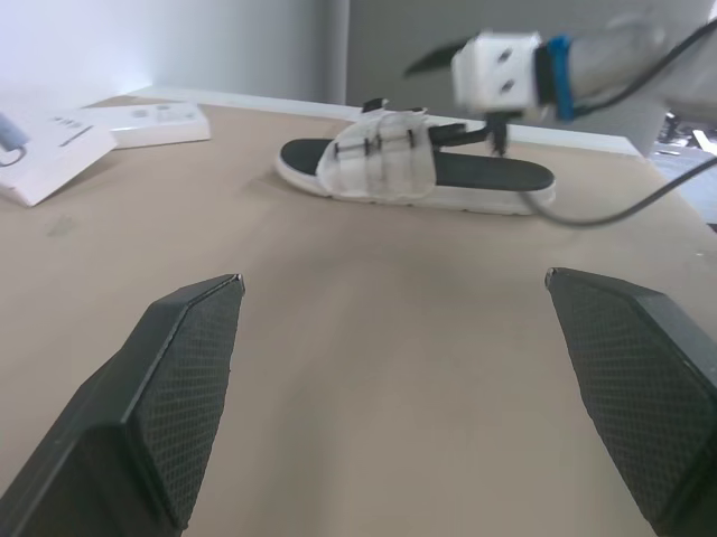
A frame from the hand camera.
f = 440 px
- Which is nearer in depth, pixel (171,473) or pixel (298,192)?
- pixel (171,473)
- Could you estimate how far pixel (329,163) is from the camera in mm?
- about 382 mm
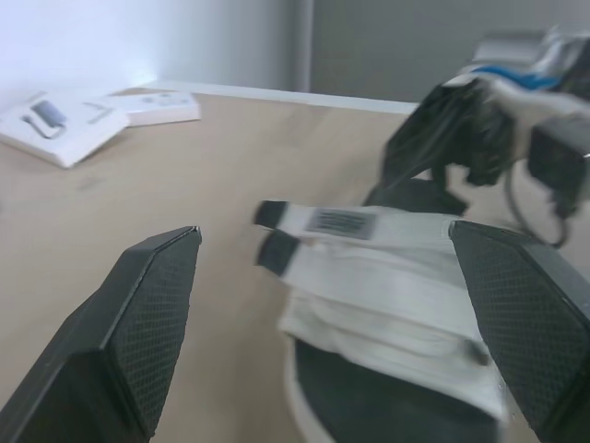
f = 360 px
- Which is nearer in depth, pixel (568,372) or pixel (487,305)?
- pixel (568,372)
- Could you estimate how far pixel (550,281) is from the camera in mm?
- about 64 mm
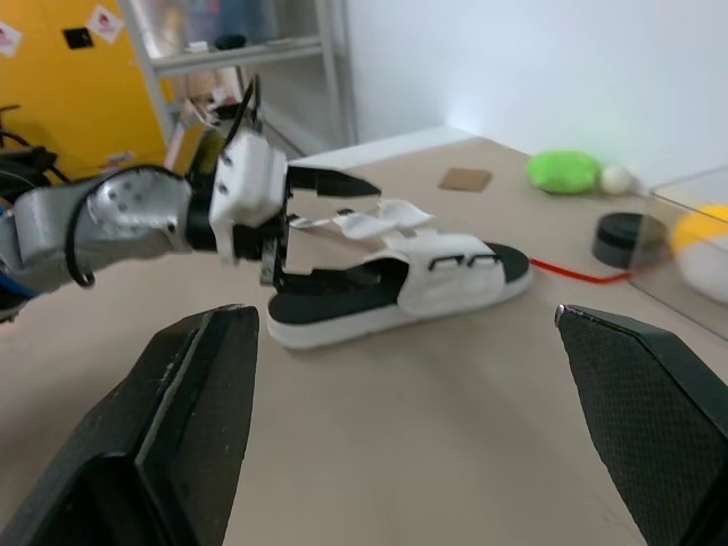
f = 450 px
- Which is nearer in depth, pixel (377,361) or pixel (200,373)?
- pixel (200,373)
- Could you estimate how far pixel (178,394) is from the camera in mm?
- about 62 mm
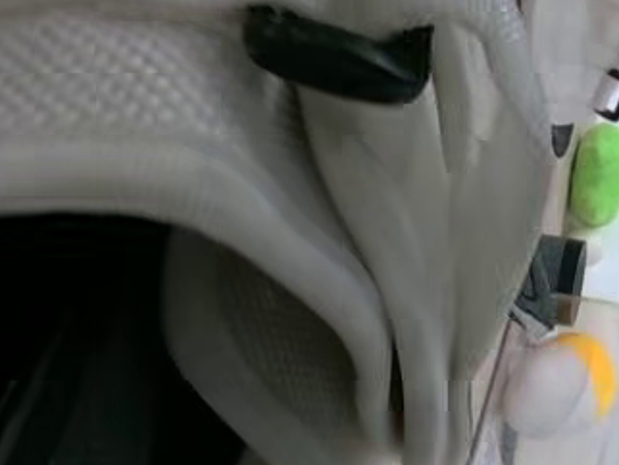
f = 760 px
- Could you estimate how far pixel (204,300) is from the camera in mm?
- about 76 mm
